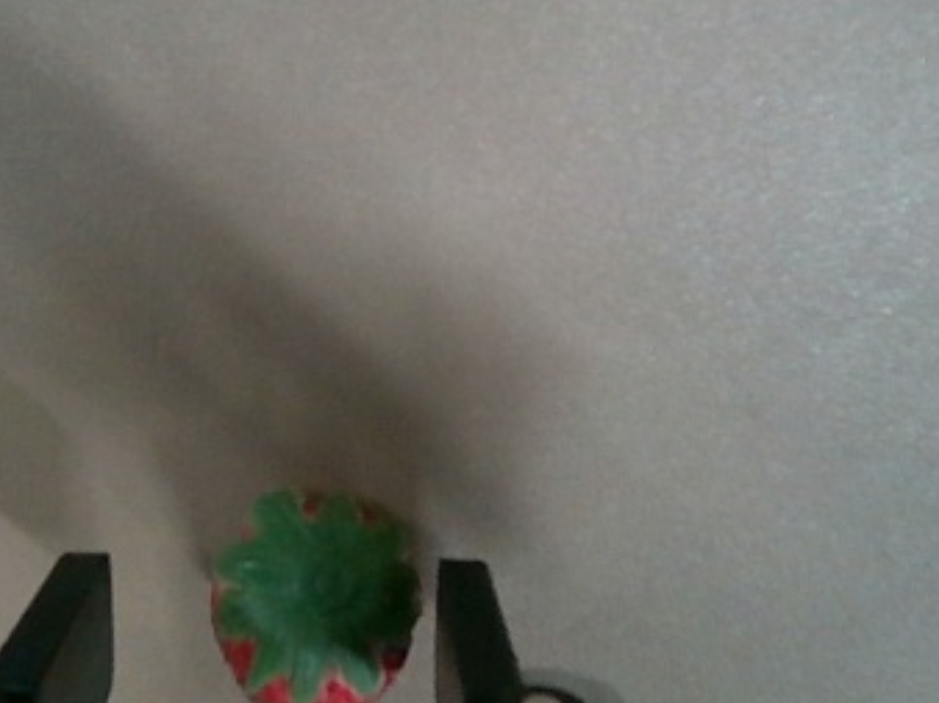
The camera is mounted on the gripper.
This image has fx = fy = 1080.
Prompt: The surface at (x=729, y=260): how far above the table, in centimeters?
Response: Measured up from the table, the surface at (x=729, y=260) is at 0.0 cm.

